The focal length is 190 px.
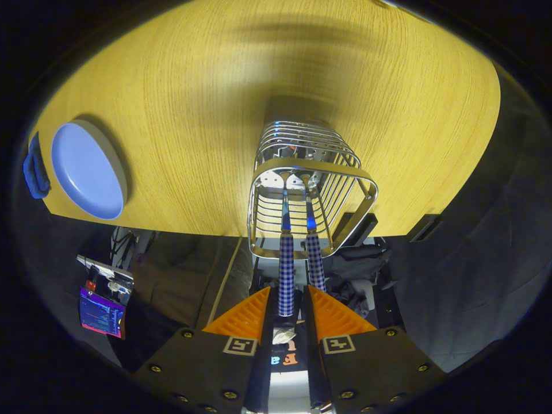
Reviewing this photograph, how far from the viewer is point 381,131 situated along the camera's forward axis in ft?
0.566

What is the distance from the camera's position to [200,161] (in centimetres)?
20.6

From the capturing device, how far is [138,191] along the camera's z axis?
0.234 metres

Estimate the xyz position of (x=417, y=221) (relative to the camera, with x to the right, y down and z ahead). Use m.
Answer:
(0.284, 0.030, 0.301)

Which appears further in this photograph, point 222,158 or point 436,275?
point 436,275

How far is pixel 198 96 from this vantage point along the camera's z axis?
0.473 ft

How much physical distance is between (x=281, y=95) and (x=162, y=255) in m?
0.539

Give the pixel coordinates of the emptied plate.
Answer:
(88,171)

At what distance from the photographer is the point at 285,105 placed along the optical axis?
0.517 ft

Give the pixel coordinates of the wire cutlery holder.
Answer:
(310, 190)

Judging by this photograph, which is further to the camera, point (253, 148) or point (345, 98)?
point (253, 148)

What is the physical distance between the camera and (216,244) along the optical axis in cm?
52.5

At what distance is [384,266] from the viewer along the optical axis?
40.34 inches

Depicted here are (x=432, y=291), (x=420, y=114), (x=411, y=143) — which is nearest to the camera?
(x=420, y=114)

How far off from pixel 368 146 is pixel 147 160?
0.894 feet

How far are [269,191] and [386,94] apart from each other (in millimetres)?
185

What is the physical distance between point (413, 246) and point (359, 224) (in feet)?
2.820

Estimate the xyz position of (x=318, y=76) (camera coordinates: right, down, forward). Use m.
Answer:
(0.036, -0.140, 0.131)

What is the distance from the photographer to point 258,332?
0.076 metres
